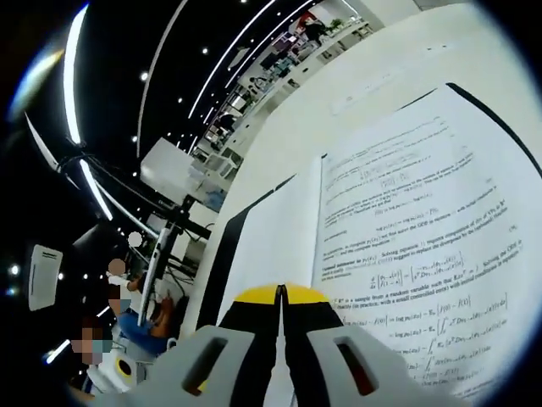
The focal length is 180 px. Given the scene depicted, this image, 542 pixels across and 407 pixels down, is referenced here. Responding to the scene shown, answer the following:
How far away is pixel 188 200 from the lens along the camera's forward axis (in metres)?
4.114

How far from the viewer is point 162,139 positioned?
3.811 metres

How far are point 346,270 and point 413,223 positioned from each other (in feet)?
0.184

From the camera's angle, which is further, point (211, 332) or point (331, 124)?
point (331, 124)

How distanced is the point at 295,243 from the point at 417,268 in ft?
0.400

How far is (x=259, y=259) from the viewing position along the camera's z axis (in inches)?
8.86

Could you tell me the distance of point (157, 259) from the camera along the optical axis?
0.338m

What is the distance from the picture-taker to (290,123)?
47.2 centimetres

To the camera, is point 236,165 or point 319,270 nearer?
point 319,270

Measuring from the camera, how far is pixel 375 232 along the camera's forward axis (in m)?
0.112

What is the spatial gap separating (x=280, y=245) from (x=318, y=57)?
7.436 feet

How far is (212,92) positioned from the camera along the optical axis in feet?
15.230

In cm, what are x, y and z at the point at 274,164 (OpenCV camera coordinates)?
(-0.7, -9.4, 38.1)

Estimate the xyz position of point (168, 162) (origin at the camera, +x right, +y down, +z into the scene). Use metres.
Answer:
(-2.703, -1.120, 3.737)

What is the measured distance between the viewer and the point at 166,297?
1.201 metres

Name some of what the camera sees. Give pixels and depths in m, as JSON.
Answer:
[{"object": "printed page", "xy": [406, 213], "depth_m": 0.096}]

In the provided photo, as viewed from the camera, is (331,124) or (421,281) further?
(331,124)

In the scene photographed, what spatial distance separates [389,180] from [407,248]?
5.9 centimetres
